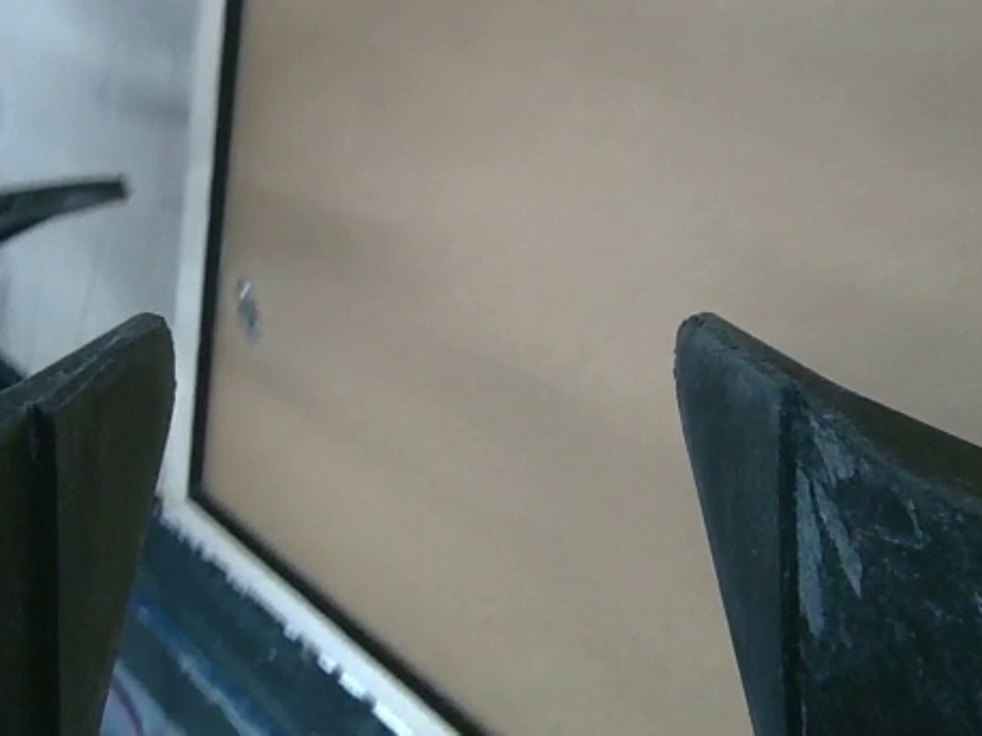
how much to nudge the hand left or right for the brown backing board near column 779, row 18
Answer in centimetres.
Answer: right by 7.8
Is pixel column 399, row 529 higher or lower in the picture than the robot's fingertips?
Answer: lower
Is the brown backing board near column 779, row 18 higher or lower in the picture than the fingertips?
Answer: higher
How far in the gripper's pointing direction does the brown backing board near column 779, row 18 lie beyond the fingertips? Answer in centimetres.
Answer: 8.5
